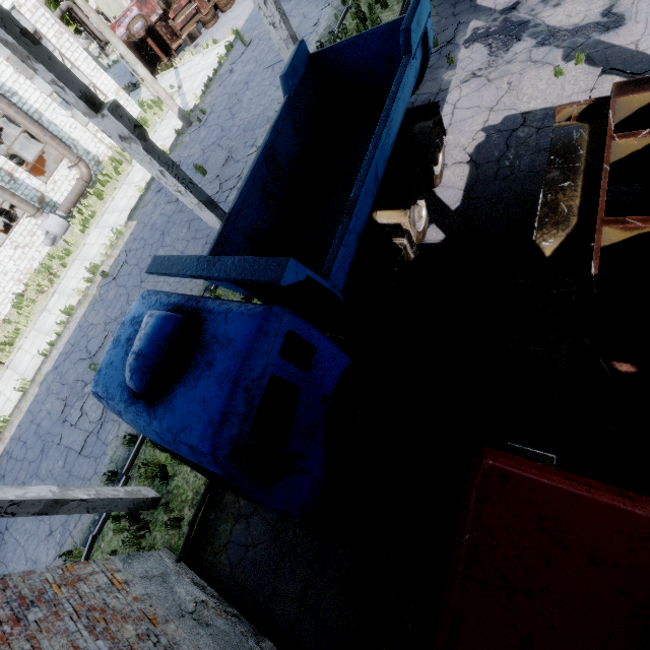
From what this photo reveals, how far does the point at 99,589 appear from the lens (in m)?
5.32

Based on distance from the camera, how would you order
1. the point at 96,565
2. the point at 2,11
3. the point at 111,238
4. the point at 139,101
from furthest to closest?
the point at 139,101 > the point at 111,238 > the point at 96,565 > the point at 2,11

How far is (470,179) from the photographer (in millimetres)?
7500

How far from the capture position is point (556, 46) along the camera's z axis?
26.0 ft

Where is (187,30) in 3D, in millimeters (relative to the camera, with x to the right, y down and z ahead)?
(-9911, -21175, 23406)

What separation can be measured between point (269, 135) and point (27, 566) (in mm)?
13095

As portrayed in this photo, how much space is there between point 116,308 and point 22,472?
6.36 m

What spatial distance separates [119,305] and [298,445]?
12.0 meters

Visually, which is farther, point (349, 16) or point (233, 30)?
point (233, 30)

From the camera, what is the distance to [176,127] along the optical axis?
18219 mm

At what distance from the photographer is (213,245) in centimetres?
589

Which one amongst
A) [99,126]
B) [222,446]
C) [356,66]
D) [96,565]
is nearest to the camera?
[222,446]

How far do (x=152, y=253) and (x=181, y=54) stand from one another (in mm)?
20744

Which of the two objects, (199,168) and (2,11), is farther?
(199,168)

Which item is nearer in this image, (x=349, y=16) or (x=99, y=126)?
(x=99, y=126)

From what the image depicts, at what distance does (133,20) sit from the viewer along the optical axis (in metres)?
22.4

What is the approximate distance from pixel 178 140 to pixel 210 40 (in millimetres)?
9408

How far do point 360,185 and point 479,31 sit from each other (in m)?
8.98

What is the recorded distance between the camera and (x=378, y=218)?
6.66 m

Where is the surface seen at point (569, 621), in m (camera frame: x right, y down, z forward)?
(1.19, 1.44, 1.58)

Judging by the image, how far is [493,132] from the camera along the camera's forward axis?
775 centimetres

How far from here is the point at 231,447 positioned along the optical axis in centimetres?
321

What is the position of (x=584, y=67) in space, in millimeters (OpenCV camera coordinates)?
(5736, -5691, 7184)
